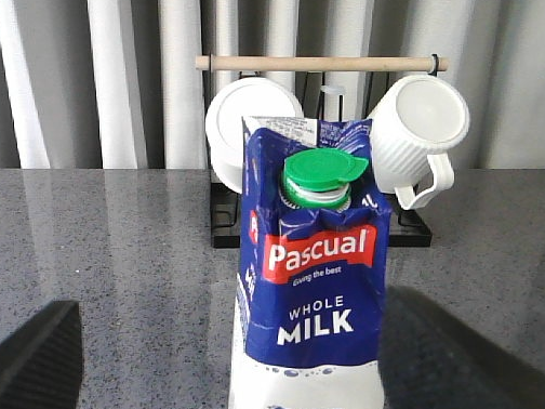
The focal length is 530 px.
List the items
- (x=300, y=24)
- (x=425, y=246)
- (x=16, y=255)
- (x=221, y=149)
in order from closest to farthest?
(x=221, y=149), (x=16, y=255), (x=425, y=246), (x=300, y=24)

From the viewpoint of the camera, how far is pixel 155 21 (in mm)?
633

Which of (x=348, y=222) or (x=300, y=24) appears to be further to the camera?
(x=300, y=24)

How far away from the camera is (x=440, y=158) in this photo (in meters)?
0.463

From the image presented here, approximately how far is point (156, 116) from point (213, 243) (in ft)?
0.788

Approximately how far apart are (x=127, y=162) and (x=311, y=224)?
1.698 feet

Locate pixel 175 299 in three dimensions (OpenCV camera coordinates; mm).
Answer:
(-83, 81, 452)

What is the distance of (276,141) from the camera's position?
0.240 m

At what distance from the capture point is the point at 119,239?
1.752ft

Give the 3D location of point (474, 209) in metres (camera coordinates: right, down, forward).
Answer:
(0.236, 0.005, 0.640)

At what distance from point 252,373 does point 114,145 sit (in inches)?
19.70

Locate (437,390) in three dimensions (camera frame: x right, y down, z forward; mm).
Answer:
(27, 30, 89)

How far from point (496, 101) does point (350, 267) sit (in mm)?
580

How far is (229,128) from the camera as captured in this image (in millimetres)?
453

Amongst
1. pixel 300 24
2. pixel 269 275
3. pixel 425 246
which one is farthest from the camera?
pixel 300 24

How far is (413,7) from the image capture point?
2.166 ft

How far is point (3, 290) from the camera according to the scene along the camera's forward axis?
452mm

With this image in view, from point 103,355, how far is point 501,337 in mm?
308

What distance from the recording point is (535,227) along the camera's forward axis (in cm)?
60.4

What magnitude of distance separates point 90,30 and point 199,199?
23.8 cm

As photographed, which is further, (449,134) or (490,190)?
(490,190)

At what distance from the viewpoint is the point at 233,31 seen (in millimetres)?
613

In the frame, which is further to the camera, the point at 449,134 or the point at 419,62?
the point at 419,62
